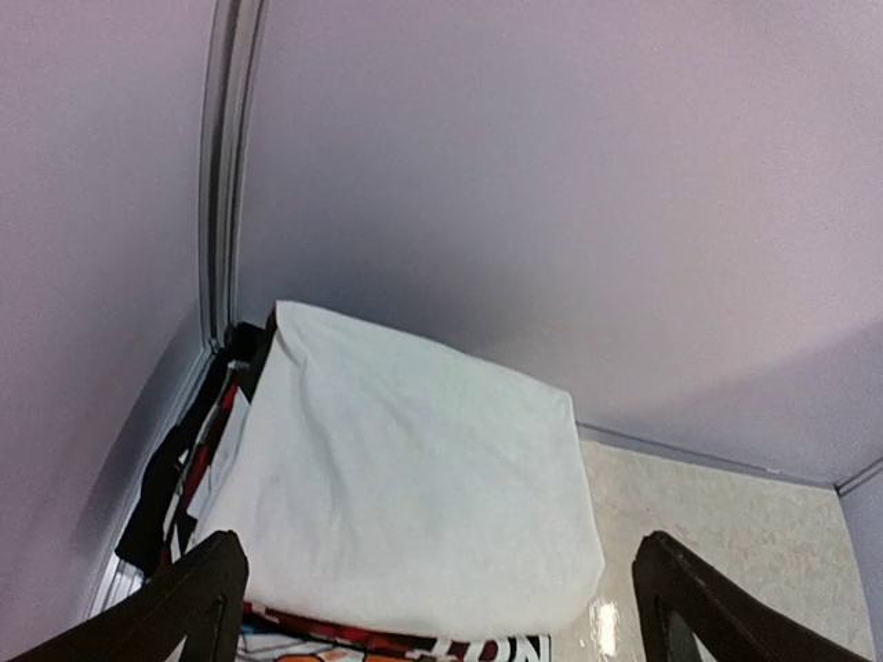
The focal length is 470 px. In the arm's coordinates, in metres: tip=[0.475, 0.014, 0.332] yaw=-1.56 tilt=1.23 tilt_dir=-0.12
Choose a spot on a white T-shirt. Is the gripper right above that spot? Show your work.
White T-shirt: pixel (414, 482)
Spot straight below the gripper: (310, 645)
Error right in the picture: about 0.041 m
Error up in the picture: about 0.098 m
Picture right, in the arm's axes = (cos(yaw), sin(yaw)) = (cos(-1.56), sin(-1.56)) = (0.011, -1.000)
Picture up, in the arm's axes = (-sin(yaw), cos(yaw)) = (1.000, 0.011)
Move = error right * picture right + error up * picture up = 0.041 * (0.011, -1.000) + 0.098 * (1.000, 0.011) = (0.098, -0.040) m
Goal = tip + move = (0.475, 0.014) + (0.098, -0.040) = (0.573, -0.026) m
Length of the move = sqrt(0.098^2 + (-0.040)^2) = 0.106 m
Lined up (within 0.02 m)? 0.106 >= 0.02, so no
